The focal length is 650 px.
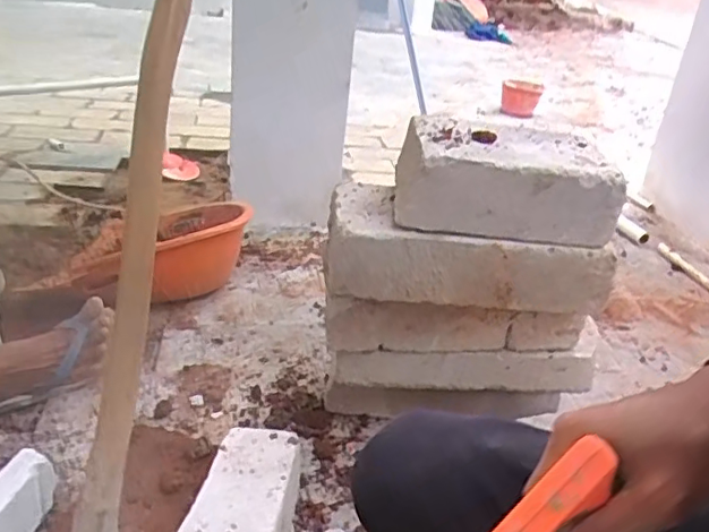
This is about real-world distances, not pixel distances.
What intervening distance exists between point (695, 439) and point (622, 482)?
0.146 ft

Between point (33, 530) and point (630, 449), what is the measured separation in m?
0.775

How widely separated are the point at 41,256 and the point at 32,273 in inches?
2.56

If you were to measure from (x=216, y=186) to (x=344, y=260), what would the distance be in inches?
60.24

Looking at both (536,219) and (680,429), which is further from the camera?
(536,219)

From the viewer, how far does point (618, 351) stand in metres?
1.421

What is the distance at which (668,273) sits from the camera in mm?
1855

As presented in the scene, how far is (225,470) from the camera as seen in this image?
0.818 m

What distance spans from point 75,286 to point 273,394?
0.444m

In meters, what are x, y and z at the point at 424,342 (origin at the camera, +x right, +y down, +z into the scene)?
(0.101, 0.111, 0.953)

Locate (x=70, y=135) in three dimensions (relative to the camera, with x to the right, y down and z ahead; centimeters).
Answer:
(-113.4, -52.3, 261.4)

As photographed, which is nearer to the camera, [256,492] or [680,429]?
[680,429]

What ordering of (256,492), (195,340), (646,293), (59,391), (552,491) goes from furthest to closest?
(646,293), (195,340), (59,391), (256,492), (552,491)

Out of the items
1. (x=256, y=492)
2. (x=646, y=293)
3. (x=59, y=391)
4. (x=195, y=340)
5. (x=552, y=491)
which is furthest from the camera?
(x=646, y=293)

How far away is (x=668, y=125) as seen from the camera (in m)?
2.282

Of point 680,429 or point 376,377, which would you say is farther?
point 376,377

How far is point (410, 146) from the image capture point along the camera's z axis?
96.0 cm

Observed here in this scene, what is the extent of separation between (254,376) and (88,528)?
46.4 centimetres

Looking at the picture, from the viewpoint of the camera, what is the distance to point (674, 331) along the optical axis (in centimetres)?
151.5

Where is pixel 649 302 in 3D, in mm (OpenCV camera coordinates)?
(810, 101, 1795)

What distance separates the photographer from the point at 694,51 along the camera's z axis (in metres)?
2.227

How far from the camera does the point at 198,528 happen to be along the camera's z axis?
2.427 feet

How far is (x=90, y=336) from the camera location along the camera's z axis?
1105 millimetres
